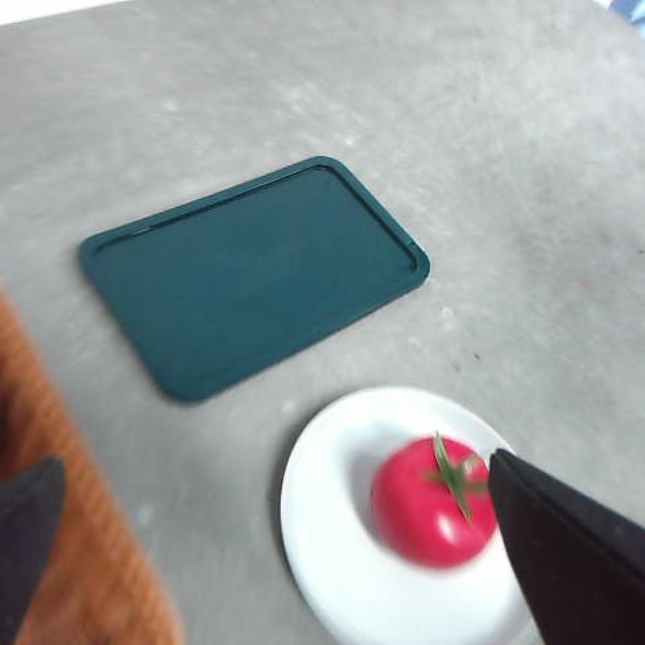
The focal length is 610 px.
How much up-down offset separates the wicker basket located at (100,594) from the TCP's approach line in the tool frame? (in cm) Return JSON. Positive means up. Answer: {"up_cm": -17.6}
Along the approach axis only, how far from the fingertips to the tomato located at (432,507)? (in cm) Return JSON. Answer: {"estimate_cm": 18.9}
The white plate located at (374,598): lateral and vertical shift needed to align the TCP? (in cm) Return JSON. Use signs: + is right and up. Answer: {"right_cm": 5.8, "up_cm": -22.4}
sideways offset the tomato located at (432,507) vs gripper
(in cm) Return JSON. Positive means right. Answer: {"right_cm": 8.7}
